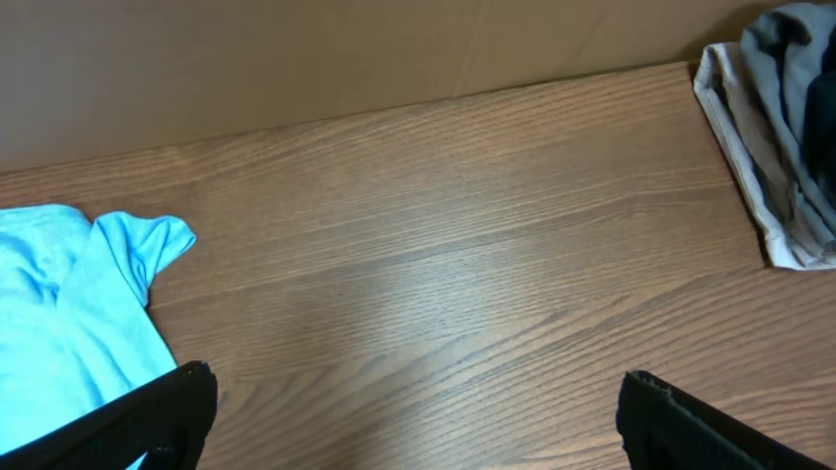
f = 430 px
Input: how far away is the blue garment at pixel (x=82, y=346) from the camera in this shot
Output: 36 cm
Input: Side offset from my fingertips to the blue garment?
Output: Left 29 cm
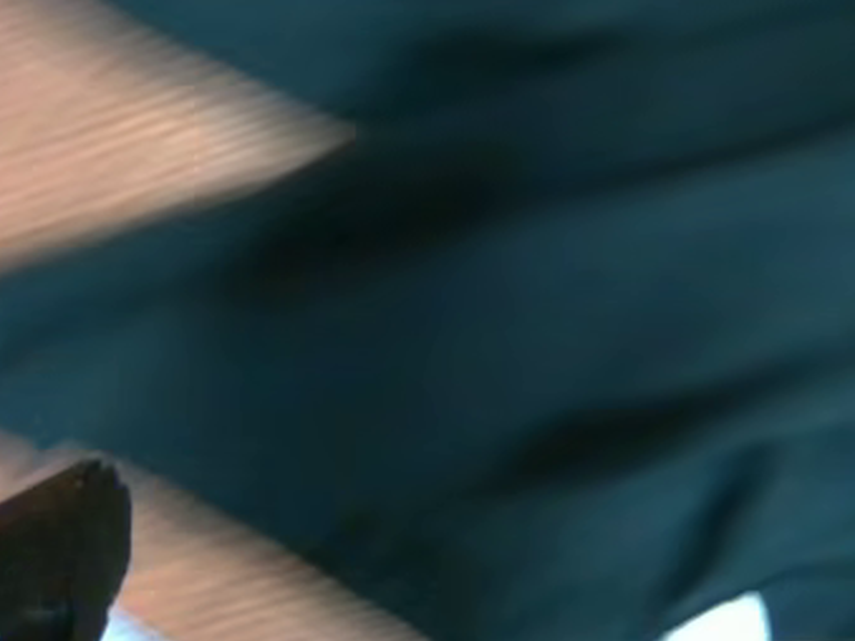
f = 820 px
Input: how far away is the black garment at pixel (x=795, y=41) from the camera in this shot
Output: 28 cm
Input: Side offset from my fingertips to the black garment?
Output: Right 9 cm
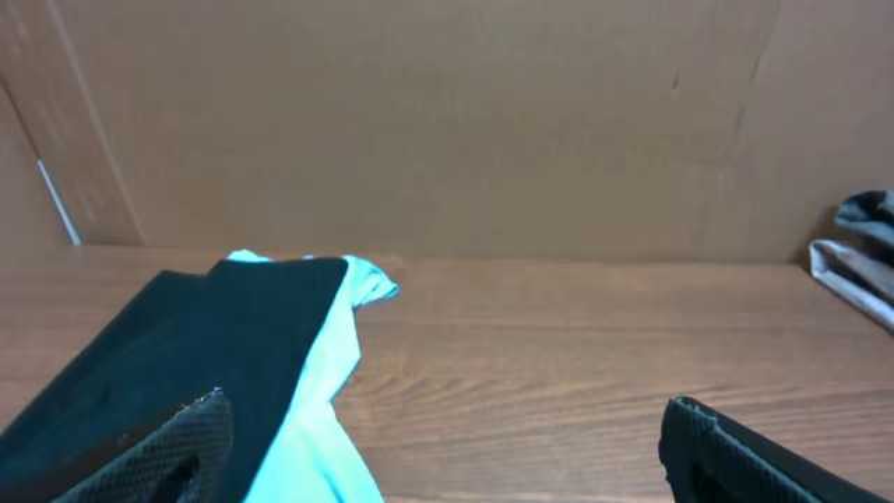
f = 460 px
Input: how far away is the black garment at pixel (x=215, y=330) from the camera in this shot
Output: 46 cm
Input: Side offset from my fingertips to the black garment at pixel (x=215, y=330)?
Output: Left 24 cm
